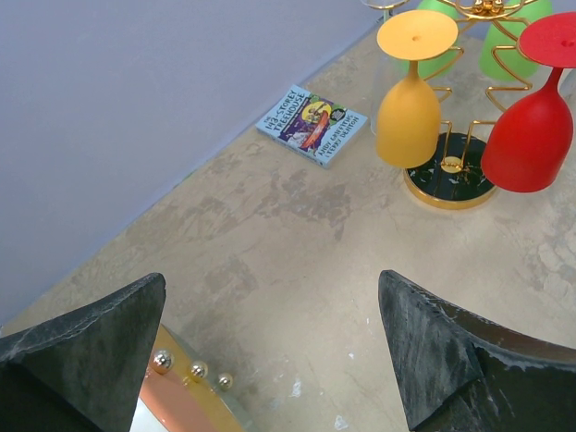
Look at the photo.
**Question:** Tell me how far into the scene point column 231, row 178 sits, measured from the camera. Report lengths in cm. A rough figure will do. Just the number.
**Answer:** 72

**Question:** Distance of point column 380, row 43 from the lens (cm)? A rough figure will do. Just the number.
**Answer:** 36

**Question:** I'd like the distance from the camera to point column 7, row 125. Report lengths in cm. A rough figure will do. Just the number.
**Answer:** 50

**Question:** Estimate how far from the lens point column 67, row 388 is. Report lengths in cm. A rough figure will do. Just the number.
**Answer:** 8

